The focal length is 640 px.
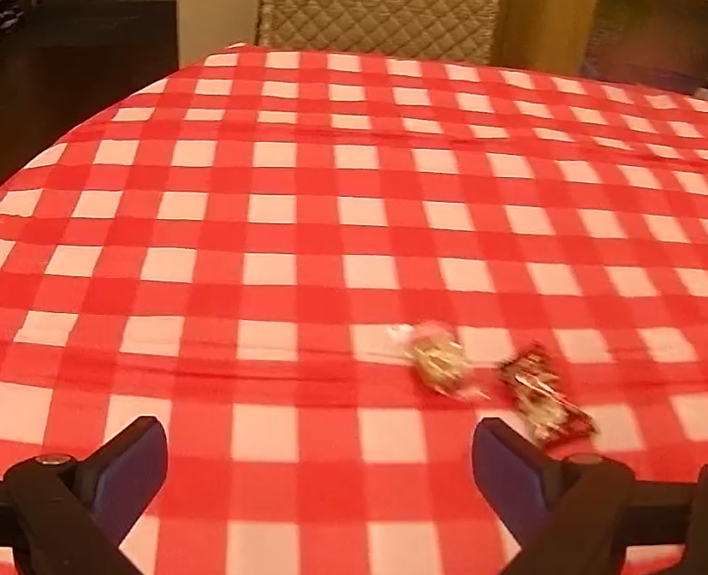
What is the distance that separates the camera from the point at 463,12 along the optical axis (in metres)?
1.07

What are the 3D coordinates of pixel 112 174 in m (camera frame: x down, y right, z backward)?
(-0.073, -0.157, -0.391)

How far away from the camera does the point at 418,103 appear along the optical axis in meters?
0.51

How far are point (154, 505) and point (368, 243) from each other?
0.636ft

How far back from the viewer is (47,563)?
0.220 ft

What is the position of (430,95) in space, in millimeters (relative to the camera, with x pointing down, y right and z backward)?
(-160, 65, -517)

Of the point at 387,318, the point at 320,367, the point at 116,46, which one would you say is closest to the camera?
the point at 320,367

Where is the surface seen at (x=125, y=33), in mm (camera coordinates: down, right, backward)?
(-1047, -935, -2372)

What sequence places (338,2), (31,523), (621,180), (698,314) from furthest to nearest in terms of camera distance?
(338,2), (621,180), (698,314), (31,523)

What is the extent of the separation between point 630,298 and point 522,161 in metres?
0.14

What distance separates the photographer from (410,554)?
23.3cm

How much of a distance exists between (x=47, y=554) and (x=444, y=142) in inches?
16.63

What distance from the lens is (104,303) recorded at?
1.010ft

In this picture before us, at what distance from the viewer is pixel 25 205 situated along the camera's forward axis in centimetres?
36.3

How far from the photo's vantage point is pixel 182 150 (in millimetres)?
417

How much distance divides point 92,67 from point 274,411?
89.05 inches

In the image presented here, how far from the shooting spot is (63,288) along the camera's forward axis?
312 millimetres

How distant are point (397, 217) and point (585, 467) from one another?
0.975 ft

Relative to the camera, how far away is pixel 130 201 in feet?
1.23

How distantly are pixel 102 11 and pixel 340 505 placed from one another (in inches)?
113.89

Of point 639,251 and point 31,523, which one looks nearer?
point 31,523

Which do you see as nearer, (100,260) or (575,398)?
(575,398)

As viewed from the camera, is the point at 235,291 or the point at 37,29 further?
the point at 37,29
